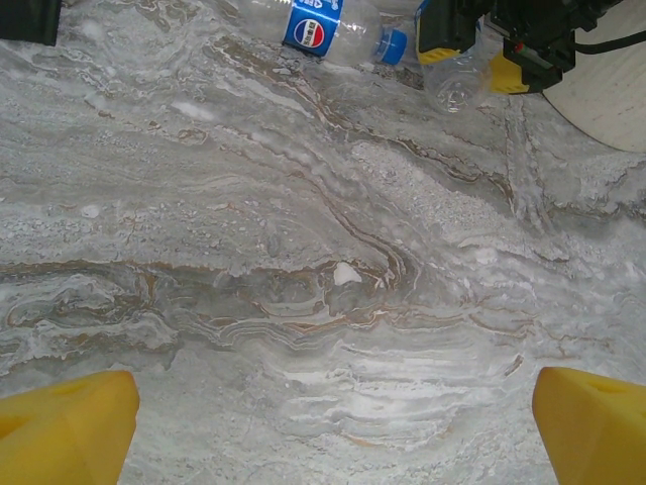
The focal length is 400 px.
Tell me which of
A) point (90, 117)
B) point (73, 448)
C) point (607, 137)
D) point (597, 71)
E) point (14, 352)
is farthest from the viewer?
point (607, 137)

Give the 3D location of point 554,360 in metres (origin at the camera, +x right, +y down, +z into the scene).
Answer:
(0.182, 0.094, 0.315)

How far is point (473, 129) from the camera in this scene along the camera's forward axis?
0.410 metres

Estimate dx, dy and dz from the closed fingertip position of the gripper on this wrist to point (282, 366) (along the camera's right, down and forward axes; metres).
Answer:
(-0.031, 0.044, 0.160)

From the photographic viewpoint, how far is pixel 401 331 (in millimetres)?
287

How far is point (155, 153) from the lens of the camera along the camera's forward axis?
292mm

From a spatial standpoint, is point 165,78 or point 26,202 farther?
point 165,78

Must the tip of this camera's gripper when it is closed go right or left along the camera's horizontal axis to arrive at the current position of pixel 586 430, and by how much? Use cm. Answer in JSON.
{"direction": "right", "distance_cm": 4.8}

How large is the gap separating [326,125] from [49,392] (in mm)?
310

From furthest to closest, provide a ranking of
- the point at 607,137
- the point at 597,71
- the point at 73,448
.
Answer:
the point at 607,137 → the point at 597,71 → the point at 73,448

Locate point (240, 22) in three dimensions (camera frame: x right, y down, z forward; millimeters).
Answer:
(-84, -212, 378)

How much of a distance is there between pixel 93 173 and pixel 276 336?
16.9cm

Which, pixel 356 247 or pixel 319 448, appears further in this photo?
pixel 356 247

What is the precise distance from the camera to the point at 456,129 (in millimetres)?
402

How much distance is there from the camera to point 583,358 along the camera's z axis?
324mm

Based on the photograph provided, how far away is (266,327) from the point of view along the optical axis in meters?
0.261

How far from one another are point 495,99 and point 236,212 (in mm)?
328

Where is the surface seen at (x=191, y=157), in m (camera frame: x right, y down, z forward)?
(-0.103, -0.065, 0.299)

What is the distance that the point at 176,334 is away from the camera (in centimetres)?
24.3

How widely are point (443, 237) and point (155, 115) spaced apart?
25.2 cm

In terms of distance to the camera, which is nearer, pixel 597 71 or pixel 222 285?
pixel 222 285

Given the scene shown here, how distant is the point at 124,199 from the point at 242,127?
11.0 centimetres

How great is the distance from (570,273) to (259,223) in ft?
0.938

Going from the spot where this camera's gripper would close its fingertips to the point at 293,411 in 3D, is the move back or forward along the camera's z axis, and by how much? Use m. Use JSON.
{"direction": "forward", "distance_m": 0.150}

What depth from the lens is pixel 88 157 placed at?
275mm

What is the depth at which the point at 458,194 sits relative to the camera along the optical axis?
363mm

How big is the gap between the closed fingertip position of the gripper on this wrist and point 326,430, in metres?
0.171
